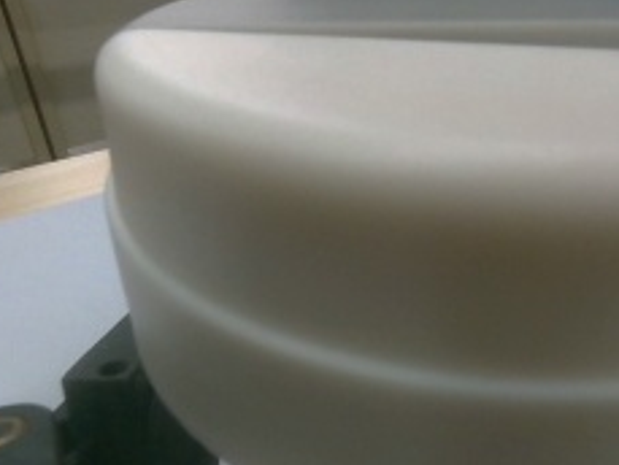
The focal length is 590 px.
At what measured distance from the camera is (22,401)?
194 millimetres

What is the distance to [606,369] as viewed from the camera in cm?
4.4

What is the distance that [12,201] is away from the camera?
0.35 meters

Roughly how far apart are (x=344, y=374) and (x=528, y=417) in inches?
0.62

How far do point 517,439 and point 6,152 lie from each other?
1.46 metres

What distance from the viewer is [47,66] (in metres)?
1.32

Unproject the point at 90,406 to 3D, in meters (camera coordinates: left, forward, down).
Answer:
(0.025, 0.072, 0.020)

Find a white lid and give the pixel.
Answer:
(520, 266)

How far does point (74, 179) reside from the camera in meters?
0.37

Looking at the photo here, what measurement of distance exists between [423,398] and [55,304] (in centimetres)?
21.3

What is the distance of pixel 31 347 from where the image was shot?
21.5 cm

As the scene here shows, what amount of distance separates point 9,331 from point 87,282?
0.107ft

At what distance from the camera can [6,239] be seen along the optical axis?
10.79 inches

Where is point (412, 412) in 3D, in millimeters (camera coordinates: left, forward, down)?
(-9, 48, 15)

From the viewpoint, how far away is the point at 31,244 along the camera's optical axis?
271mm
